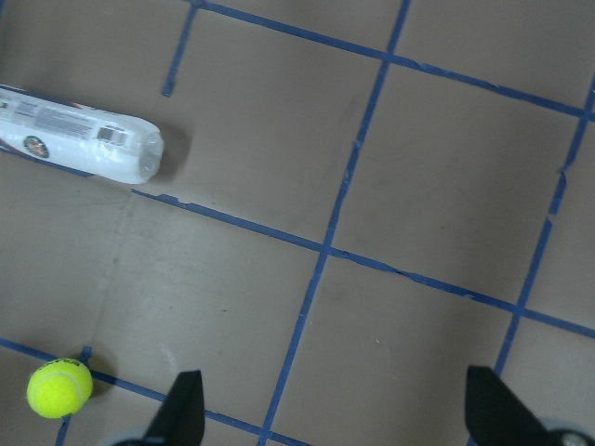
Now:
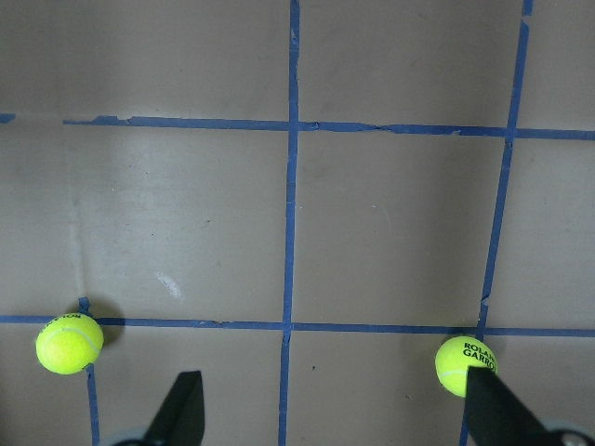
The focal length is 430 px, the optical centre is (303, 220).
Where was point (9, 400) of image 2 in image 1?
out of view
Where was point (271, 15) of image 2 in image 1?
[332, 155]
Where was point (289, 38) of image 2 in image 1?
[342, 177]
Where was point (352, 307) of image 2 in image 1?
[333, 433]
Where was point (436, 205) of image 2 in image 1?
[436, 358]
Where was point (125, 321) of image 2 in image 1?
[115, 381]
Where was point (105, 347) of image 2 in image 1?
[89, 402]
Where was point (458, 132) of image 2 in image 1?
[471, 296]
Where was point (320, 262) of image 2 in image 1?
[314, 380]
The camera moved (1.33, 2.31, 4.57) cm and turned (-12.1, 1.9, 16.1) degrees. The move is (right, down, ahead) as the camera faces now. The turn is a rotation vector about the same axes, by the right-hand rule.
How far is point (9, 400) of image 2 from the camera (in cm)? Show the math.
Match in image 1: out of view, so can't triangulate
Depth by eye ≈ 54.9 cm
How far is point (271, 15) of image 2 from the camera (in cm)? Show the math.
Match in image 1: (332, 155)
Lens distortion: small
Corrected for the turn = (332, 155) rotated by (12.1, -1.9, -16.1) degrees = (286, 55)
Disparity in y = 55 − 15 = 40 px
Pixels from centre = 55 − 220 = -165 px
Depth = (focal length × move down − pixels from centre × move ahead) / disparity = (430 × 2.31 − (-165) × 4.57) / 40 = (993.3 − (-754.05)) / 40 = 1747.35 / 40 = 43.7 cm
